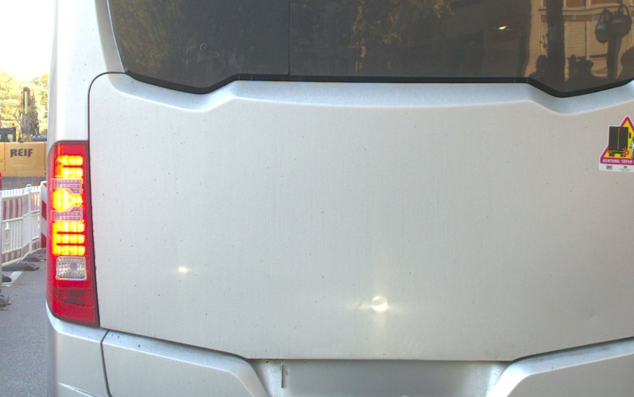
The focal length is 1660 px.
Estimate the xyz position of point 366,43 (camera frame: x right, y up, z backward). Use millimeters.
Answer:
(182, 560, -6064)

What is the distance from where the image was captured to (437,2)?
6071 mm

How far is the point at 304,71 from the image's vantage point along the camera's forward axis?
607 centimetres

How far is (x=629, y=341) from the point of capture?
614 cm

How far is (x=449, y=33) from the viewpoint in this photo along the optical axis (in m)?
6.07

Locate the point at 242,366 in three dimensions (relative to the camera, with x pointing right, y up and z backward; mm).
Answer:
(-273, -608, -6058)

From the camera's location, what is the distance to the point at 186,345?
610 centimetres

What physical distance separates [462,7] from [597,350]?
4.39 ft

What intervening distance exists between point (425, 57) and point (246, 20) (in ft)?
2.19

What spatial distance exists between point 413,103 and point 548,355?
1.04 metres

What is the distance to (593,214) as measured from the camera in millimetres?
6117

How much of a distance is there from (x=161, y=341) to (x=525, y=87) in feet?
5.34

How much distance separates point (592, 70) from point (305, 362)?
4.92 feet

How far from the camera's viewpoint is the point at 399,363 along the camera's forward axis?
20.0ft

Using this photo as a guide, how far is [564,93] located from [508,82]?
0.67ft

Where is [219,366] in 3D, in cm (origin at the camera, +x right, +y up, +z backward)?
(-36, -61, -611)

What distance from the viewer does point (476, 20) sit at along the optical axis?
6071 mm

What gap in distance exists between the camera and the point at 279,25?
239 inches
